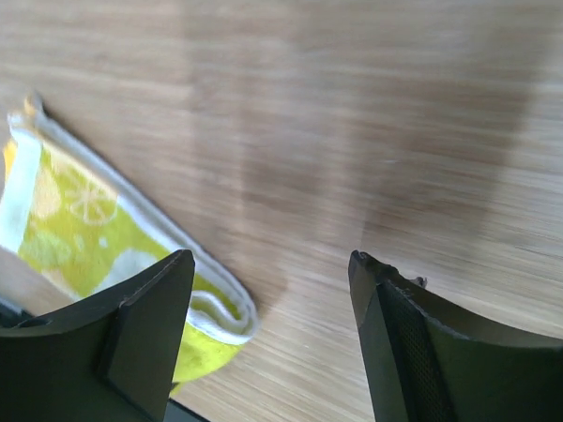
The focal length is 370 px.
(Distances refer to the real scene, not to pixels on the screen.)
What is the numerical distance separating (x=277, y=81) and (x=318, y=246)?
2.94 inches

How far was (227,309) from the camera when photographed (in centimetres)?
20.5

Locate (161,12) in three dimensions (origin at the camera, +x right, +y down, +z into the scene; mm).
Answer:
(-51, -84, 154)

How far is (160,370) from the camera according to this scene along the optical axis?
110 mm

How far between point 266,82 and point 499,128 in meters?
0.084

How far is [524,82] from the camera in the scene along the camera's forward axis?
107 millimetres

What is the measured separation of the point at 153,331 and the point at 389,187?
0.097m

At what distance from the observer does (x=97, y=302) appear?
89 mm

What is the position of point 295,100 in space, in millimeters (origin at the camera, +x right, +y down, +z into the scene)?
(5, -43, 144)

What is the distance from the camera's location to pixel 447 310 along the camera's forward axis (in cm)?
8.8

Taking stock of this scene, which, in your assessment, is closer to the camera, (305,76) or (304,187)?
(305,76)

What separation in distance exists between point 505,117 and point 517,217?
0.034 metres

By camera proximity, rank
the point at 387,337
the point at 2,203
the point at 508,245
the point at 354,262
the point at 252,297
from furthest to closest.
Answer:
the point at 2,203, the point at 252,297, the point at 354,262, the point at 508,245, the point at 387,337

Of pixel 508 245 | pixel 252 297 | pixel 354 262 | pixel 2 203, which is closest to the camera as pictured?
pixel 508 245

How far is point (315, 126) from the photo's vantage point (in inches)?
5.68

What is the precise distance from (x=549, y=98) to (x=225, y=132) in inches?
4.69

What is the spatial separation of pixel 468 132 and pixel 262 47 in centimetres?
8.0

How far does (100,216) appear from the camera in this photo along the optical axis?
22.7cm

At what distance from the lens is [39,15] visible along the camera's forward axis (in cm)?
19.0

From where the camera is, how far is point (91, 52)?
18.5 cm

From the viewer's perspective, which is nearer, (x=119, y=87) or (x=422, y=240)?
(x=422, y=240)

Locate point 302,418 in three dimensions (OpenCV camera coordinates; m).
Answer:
(0.014, 0.138, 0.241)

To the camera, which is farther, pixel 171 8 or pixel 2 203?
pixel 2 203
